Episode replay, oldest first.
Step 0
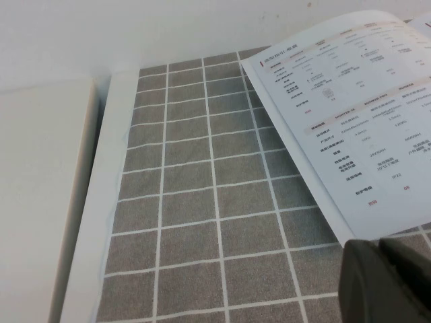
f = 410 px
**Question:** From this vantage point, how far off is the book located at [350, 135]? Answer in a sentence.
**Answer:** It's roughly 36.5 centimetres from the lens.

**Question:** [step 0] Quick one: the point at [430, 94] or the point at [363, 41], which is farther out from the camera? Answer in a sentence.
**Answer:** The point at [363, 41] is farther.

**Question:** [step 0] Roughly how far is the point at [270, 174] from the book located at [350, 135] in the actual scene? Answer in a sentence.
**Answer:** That's roughly 7.9 centimetres.

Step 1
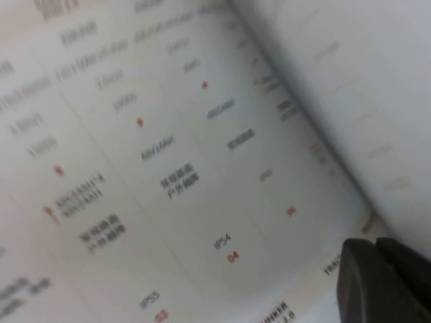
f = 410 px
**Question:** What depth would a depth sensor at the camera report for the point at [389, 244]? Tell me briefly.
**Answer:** About 10.6 centimetres.

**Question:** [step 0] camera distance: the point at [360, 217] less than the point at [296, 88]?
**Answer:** Yes

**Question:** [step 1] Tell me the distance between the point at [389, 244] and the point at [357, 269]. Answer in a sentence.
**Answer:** It comes to 1.8 centimetres.

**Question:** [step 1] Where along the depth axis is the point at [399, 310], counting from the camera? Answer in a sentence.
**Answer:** It's roughly 7.5 centimetres from the lens.

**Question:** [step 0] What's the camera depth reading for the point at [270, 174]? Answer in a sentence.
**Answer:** That's 38.6 centimetres.

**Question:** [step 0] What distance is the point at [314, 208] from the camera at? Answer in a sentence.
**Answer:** The point at [314, 208] sits about 34.3 centimetres away.

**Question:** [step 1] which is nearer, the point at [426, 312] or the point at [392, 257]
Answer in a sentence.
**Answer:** The point at [426, 312] is in front.

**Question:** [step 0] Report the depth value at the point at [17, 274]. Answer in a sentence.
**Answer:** The camera is 34.7 centimetres from the point at [17, 274].

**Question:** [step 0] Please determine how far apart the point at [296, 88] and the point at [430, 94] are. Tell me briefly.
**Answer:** approx 13.1 centimetres

